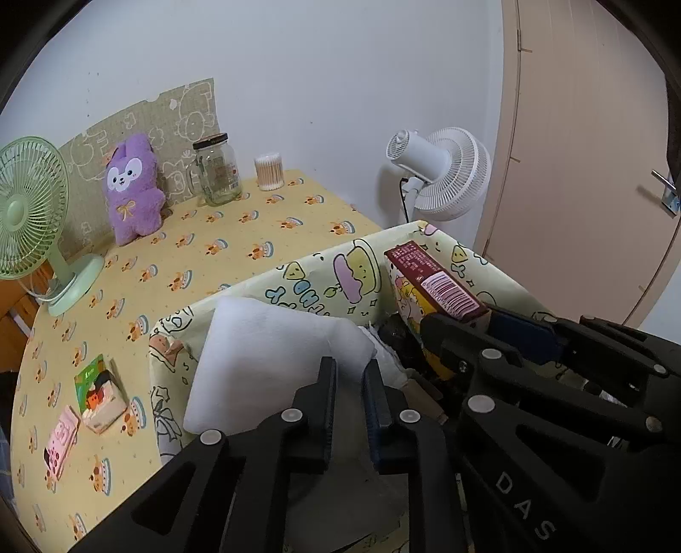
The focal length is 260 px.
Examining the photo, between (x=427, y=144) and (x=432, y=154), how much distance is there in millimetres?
28

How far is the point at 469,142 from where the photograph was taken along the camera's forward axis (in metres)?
0.530

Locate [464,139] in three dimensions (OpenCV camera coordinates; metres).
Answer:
(0.317, -0.415, 0.542)

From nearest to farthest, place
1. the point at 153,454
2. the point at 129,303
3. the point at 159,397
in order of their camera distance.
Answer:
1. the point at 159,397
2. the point at 153,454
3. the point at 129,303

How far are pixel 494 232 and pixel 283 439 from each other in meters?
1.277

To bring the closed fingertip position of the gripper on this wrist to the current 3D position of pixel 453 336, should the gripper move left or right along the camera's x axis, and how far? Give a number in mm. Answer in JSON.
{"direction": "right", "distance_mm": 45}

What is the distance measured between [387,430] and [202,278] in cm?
30.2

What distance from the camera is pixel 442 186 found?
1.984 feet

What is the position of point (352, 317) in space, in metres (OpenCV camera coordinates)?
(0.006, 0.014, 0.184)

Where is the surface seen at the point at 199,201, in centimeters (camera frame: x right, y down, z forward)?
(-32.0, -21.2, 49.0)

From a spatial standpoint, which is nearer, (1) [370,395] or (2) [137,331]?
(1) [370,395]

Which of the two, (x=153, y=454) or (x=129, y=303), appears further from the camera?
(x=129, y=303)

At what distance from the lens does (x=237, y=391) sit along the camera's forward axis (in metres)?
0.105

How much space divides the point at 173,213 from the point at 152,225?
7.6cm

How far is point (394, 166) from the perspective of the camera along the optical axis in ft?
2.466

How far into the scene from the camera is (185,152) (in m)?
0.440

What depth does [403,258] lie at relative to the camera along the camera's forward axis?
0.145 metres

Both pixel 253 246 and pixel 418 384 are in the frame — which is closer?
pixel 418 384

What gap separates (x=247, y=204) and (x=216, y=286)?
0.748 ft

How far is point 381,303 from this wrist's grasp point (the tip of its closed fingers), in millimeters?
73

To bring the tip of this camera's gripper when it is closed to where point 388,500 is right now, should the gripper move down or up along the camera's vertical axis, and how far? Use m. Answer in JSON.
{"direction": "down", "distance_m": 0.091}

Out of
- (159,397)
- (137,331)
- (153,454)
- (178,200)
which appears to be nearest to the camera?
(159,397)

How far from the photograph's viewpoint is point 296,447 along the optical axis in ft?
0.220

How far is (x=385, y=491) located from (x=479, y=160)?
2.205ft

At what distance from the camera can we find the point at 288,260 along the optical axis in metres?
0.311

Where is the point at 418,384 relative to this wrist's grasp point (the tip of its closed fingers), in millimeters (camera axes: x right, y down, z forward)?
(44, 17, 14)

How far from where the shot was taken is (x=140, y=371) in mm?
198
